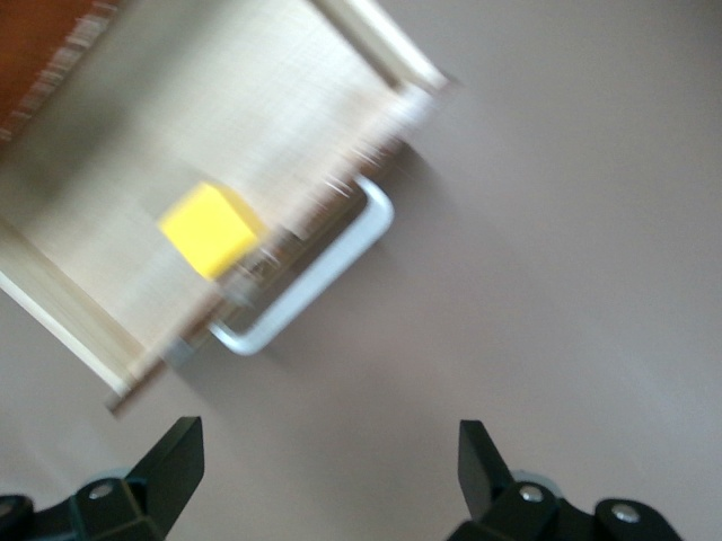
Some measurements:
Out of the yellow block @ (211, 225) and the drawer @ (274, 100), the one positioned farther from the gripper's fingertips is the drawer.
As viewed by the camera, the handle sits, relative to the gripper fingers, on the right.
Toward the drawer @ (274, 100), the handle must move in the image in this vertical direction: up.
